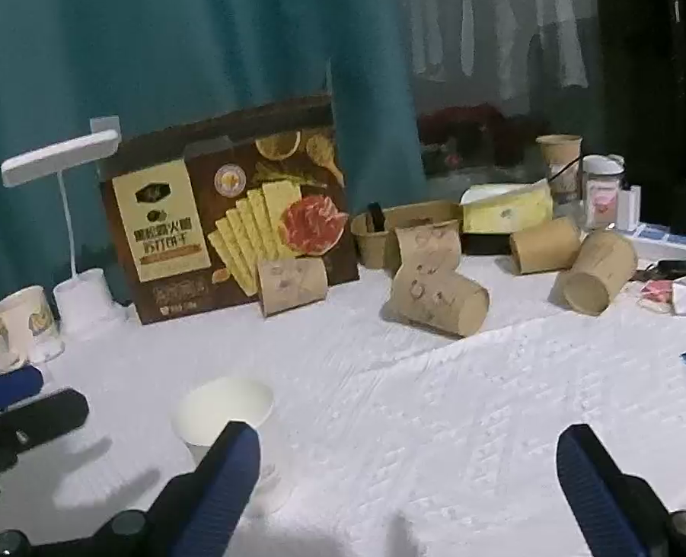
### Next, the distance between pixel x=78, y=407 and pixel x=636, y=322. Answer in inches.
19.4

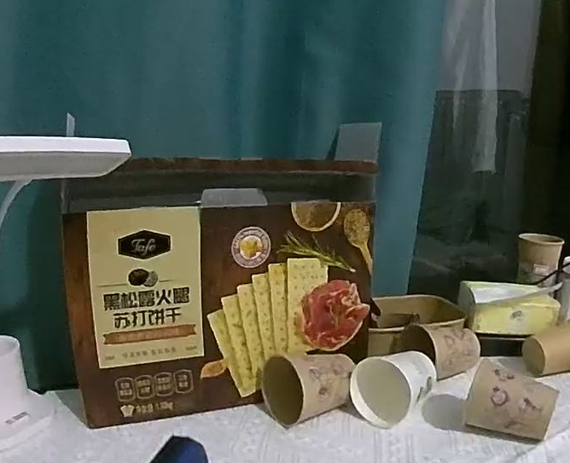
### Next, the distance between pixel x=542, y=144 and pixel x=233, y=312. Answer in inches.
45.3

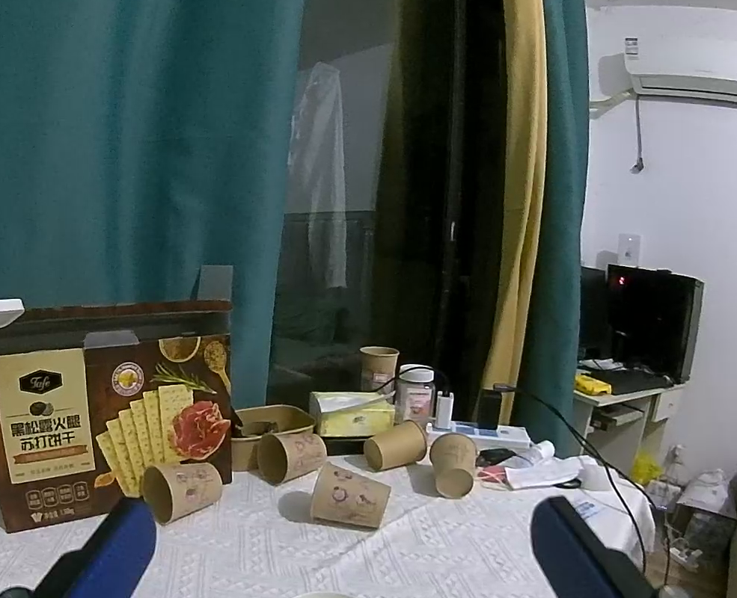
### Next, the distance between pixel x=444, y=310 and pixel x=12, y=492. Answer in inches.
47.7

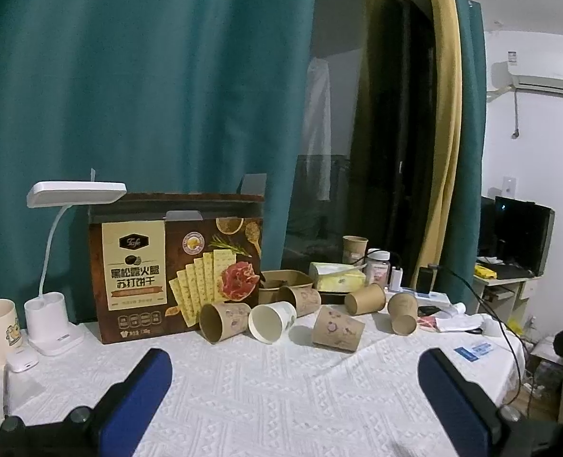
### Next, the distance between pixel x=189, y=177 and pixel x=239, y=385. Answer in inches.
17.7

